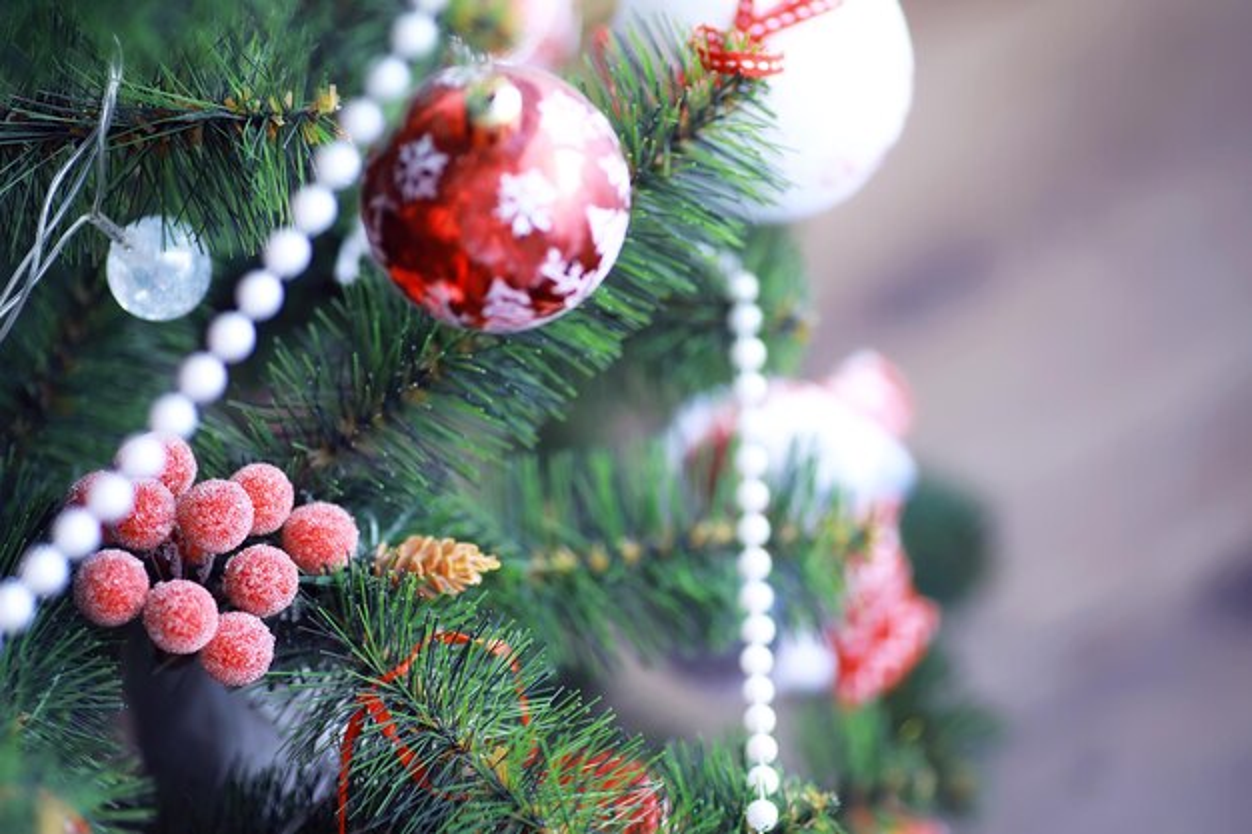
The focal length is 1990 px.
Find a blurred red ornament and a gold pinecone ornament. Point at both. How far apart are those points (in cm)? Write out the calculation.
Blurred red ornament: at (499, 199), depth ≈ 42.1 cm
Gold pinecone ornament: at (435, 565), depth ≈ 46.2 cm
Offset across the image ≈ 8.2 cm
Depth offset = 46.2 - 42.1 = 4.1 cm
Distance = √(offset across the image² + depth offset²) = √(8.2² + 4.1²) = 9.2 cm
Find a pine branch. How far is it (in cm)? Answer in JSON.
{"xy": [495, 389], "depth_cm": 49.1}
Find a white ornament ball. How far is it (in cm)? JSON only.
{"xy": [159, 271], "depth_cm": 48.4}
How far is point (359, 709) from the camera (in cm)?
44.5
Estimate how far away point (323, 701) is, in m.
0.452
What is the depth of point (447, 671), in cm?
44.6
